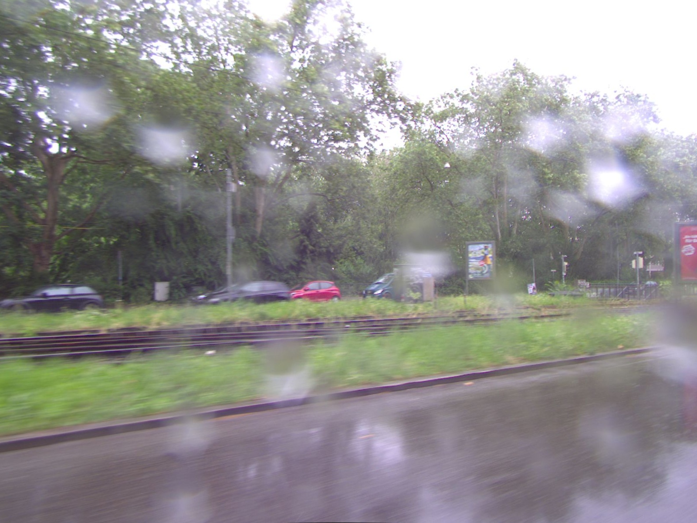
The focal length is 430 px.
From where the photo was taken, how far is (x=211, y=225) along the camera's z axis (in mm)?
27410

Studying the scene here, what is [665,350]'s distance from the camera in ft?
29.6

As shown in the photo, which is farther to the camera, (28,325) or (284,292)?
(284,292)

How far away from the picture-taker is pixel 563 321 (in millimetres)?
10202

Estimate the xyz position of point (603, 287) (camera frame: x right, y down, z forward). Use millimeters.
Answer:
(15205, 1526, 25898)

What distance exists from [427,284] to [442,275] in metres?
19.5

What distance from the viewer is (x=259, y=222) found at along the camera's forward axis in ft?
95.4

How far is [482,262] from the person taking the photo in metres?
22.3

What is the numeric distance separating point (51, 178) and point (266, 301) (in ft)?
49.0

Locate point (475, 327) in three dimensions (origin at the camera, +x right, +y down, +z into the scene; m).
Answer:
(2.39, 1.21, 8.15)

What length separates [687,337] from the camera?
9.98 metres

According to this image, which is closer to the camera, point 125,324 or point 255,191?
point 125,324

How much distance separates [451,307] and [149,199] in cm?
1734

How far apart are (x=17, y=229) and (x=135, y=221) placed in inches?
216

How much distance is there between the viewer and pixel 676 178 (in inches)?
1603

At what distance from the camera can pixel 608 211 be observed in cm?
5324

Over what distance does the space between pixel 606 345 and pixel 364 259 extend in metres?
57.6

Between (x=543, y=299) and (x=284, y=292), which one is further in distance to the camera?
(x=543, y=299)

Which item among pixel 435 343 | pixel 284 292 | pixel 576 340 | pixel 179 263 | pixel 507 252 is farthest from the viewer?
pixel 507 252

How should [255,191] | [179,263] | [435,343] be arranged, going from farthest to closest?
[255,191] > [179,263] > [435,343]

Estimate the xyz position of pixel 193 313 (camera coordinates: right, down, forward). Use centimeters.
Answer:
(-486, 156, 1336)

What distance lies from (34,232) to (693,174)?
2020 inches

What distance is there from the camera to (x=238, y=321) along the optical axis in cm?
1258
